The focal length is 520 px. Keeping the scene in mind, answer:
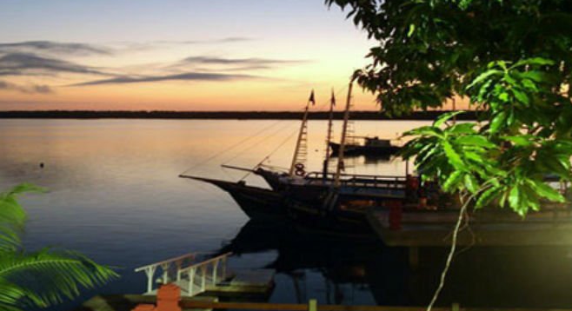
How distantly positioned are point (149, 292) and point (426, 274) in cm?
1471

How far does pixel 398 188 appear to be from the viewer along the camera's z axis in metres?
44.9

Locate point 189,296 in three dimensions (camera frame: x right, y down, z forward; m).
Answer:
(-3.85, 5.66, 20.56)

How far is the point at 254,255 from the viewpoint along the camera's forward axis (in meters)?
38.3

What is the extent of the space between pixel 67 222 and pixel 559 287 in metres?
41.0

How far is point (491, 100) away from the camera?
174 inches

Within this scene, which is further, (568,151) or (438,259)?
(438,259)

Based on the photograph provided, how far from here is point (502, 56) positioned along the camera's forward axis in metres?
5.24

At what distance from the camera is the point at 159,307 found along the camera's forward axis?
12422 mm

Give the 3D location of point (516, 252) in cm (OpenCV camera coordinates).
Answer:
(1273, 535, 2860)

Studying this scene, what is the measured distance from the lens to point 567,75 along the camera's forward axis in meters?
5.34

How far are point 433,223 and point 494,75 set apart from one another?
64.7 feet

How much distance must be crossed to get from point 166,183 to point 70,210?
74.3ft

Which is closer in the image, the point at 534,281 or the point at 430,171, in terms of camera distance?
the point at 430,171

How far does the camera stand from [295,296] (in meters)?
28.5

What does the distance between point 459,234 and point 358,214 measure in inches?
593

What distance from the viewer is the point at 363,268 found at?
110 feet

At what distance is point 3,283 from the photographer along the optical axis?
7.01m

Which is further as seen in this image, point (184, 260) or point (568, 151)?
point (184, 260)

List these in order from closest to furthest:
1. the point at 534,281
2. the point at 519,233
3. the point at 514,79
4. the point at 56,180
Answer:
the point at 514,79, the point at 519,233, the point at 534,281, the point at 56,180

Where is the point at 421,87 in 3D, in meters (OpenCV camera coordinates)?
(2.02, -1.02, 7.77)

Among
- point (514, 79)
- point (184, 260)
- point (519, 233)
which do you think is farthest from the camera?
point (184, 260)

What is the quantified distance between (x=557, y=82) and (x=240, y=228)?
43237 millimetres
